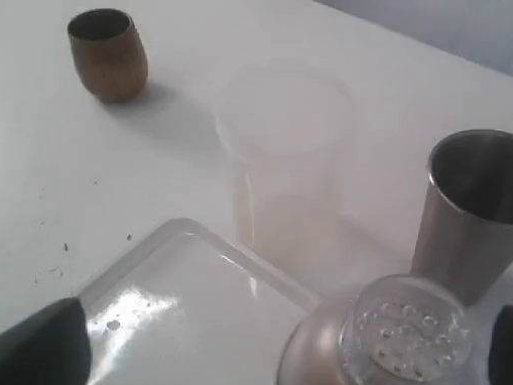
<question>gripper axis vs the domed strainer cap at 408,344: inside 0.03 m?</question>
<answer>No.</answer>
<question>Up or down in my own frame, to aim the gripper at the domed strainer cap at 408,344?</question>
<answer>Down.</answer>
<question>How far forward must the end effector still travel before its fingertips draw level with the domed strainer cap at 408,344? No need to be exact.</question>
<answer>4 cm forward.</answer>
